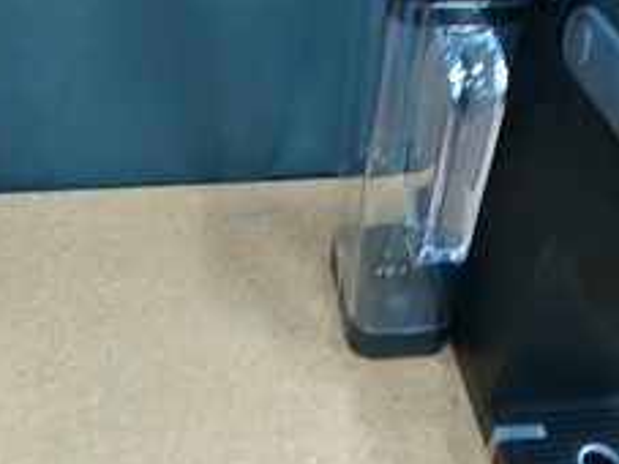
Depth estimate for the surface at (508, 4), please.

419 mm

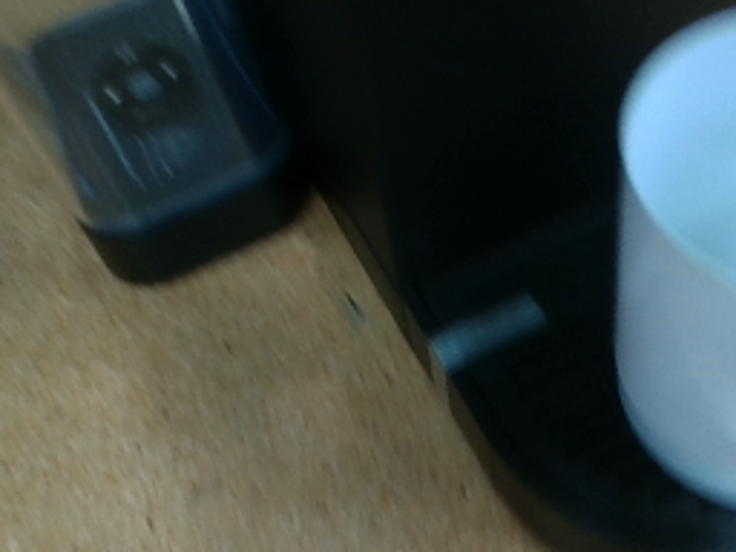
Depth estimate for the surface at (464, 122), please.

215 mm

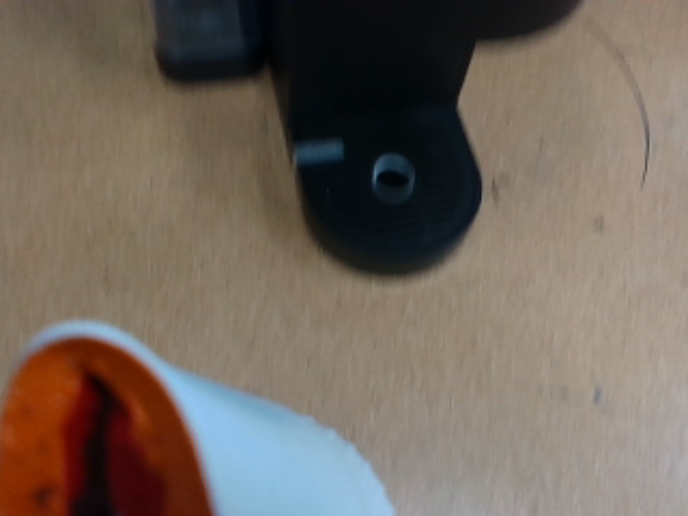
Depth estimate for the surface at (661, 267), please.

444 mm

